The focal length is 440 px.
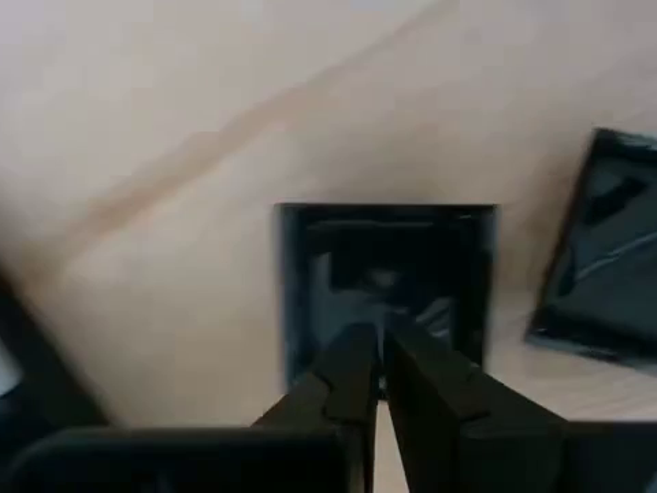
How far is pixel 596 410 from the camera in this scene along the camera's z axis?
14.8cm

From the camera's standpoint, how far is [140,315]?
0.538ft

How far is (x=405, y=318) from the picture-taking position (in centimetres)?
13.7

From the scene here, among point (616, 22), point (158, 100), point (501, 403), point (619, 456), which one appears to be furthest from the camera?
point (158, 100)

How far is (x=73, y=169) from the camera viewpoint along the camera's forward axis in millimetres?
153

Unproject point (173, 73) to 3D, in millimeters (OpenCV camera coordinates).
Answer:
(-49, -54, 139)

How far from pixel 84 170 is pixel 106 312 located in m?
0.053

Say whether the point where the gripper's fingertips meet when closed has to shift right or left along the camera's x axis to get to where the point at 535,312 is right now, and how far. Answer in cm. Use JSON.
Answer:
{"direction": "right", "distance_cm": 5.5}

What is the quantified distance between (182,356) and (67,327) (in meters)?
0.047

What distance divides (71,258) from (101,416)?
64 mm

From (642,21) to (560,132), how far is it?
3.4 cm

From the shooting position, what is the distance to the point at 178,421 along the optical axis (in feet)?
0.568

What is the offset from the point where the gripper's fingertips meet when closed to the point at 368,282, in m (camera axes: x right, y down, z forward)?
(0.001, -0.009, 0.027)

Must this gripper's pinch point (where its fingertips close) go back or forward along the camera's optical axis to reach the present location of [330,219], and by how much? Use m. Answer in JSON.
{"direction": "forward", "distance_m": 0.029}

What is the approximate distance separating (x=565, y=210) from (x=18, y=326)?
0.630ft

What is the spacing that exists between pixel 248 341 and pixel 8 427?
80 millimetres

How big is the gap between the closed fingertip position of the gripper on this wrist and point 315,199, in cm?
5.2

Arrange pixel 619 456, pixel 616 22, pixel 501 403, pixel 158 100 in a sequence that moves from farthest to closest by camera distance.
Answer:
pixel 158 100 > pixel 616 22 > pixel 501 403 > pixel 619 456

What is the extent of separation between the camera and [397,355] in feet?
0.284

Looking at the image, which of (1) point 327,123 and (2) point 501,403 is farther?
(1) point 327,123

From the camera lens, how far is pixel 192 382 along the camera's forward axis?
6.62 inches

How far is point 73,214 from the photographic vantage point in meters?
0.157

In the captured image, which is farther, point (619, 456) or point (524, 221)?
point (524, 221)

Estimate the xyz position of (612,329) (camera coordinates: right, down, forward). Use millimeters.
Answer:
(87, 25, 134)

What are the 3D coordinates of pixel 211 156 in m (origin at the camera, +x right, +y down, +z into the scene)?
(-0.038, -0.029, 0.145)

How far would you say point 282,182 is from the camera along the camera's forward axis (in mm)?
144

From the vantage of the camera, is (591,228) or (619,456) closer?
(619,456)
